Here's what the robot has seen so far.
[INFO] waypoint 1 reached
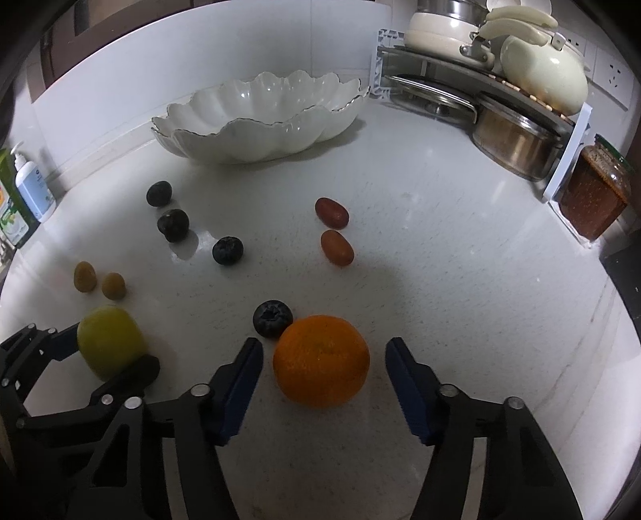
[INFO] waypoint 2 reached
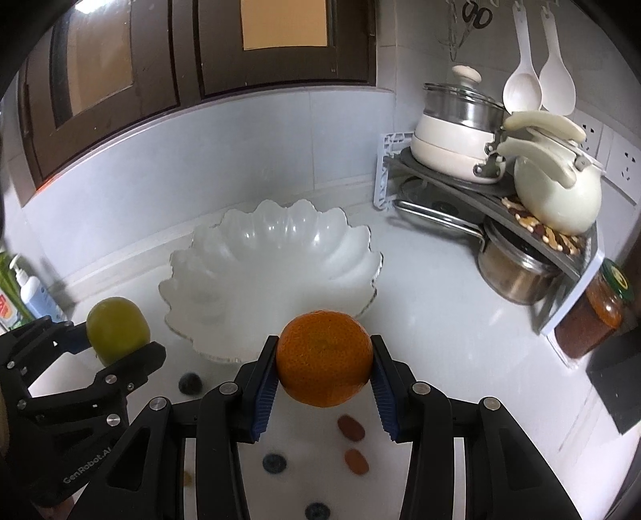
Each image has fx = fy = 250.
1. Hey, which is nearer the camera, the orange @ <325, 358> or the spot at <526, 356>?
The orange @ <325, 358>.
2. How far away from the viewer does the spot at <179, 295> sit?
About 28.2 centimeters.
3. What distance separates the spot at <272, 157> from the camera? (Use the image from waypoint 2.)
About 39.0 centimeters.
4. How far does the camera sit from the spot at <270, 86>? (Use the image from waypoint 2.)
About 34.9 centimeters.
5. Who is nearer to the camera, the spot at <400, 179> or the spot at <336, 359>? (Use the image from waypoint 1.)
The spot at <336, 359>.
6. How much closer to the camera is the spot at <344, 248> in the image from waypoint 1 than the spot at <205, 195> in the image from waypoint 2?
21.9 centimeters.
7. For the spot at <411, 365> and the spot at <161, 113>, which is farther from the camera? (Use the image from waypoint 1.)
The spot at <161, 113>.
